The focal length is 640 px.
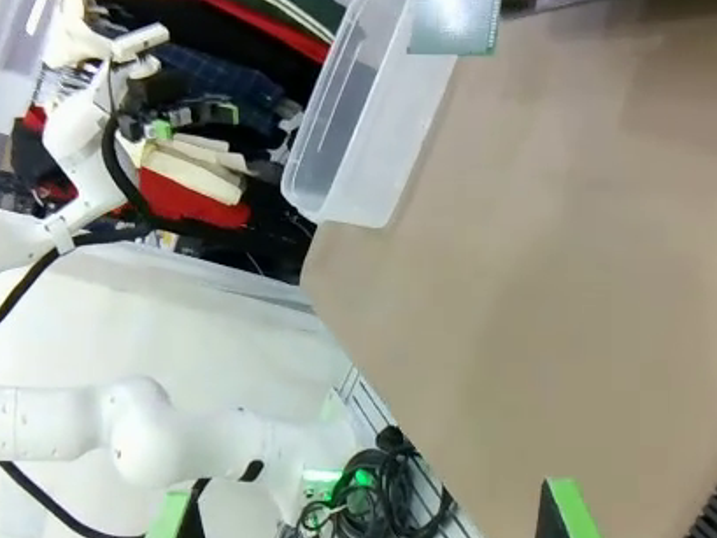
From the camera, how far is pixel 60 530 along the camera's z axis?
200.5 centimetres

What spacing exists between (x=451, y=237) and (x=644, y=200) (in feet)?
0.850

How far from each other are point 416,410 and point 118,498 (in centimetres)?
168.6

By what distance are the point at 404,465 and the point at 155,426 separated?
0.359 m

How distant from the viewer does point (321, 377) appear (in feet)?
7.243

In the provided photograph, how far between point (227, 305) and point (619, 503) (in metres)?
1.759

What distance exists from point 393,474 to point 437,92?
52.6 centimetres

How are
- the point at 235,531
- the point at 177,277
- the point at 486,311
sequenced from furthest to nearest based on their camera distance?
the point at 177,277
the point at 235,531
the point at 486,311

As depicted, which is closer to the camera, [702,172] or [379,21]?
[702,172]

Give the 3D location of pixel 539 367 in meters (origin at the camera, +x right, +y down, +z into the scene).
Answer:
(0.151, 0.081, 0.511)

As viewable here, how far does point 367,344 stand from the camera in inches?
30.96

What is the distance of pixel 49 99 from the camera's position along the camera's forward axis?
185.1 centimetres

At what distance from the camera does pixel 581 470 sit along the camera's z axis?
437 mm

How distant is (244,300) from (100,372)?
541 mm

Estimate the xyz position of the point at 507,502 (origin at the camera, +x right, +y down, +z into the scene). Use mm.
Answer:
(126, 195, 498)

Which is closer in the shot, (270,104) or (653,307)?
(653,307)

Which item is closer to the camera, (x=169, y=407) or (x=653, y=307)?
(x=653, y=307)

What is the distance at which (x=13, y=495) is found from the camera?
1.899 meters

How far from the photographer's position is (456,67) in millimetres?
775

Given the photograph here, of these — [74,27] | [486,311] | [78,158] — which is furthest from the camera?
[74,27]

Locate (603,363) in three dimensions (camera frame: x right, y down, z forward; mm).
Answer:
(186, 69, 451)

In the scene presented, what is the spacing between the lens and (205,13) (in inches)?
67.35

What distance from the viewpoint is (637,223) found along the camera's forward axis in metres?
0.457
